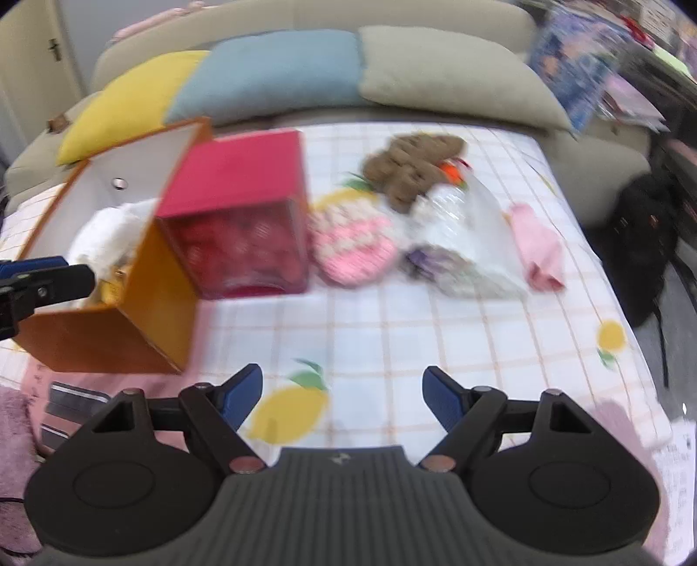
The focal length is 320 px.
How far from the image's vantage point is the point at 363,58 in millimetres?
555

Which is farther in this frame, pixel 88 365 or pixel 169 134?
pixel 169 134

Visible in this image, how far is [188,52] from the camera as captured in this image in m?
0.669

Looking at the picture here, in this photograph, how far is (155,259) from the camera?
0.231 m

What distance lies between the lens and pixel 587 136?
0.569m

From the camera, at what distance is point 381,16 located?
2.824 ft

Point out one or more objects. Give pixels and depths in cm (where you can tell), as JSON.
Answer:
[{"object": "clear bag", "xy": [466, 213]}, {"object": "open orange box", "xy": [144, 279], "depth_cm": 21.2}, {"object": "pink cloth", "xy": [538, 246], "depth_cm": 32.6}, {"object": "pink lidded container", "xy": [238, 213], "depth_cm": 24.0}]

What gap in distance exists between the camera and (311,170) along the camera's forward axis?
1.456ft

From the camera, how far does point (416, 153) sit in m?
0.366

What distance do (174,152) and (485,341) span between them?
0.446 metres

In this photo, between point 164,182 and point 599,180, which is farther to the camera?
point 599,180

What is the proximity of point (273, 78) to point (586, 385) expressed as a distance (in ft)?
2.215

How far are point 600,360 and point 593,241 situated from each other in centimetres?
66.9

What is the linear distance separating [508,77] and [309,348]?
0.630 m

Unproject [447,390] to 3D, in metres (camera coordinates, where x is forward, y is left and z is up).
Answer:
(0.102, -0.034, -0.033)

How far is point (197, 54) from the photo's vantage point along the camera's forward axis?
661 mm

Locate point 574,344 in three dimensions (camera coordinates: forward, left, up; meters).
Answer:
(0.265, -0.231, -0.051)

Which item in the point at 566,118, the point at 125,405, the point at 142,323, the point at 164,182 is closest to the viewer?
the point at 125,405
